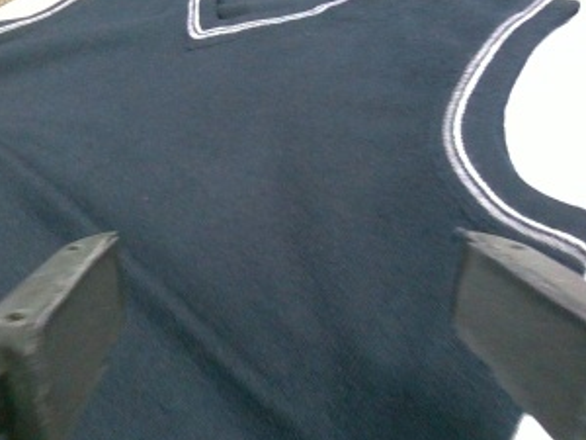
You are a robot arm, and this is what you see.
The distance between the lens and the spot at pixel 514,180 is 19.3 centimeters.
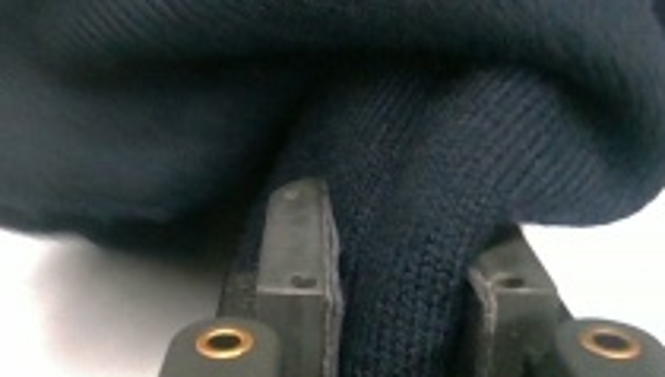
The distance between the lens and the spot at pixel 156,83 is 10.3 centimeters.
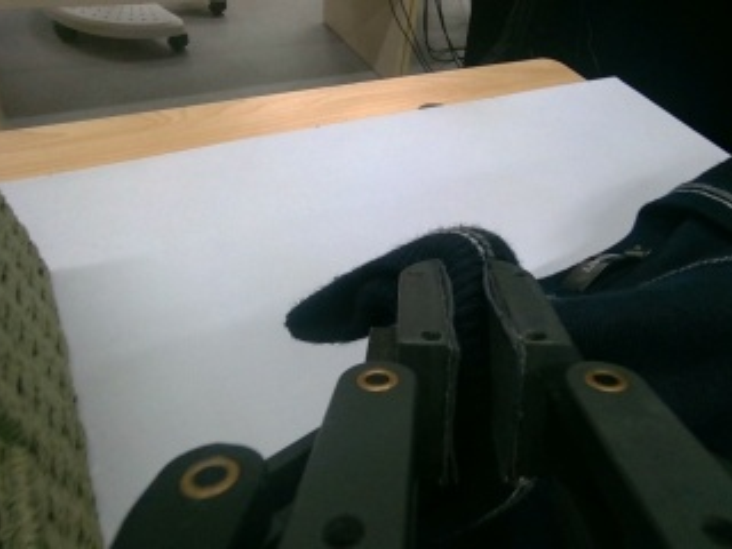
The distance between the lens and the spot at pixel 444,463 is 8.4 centimeters.
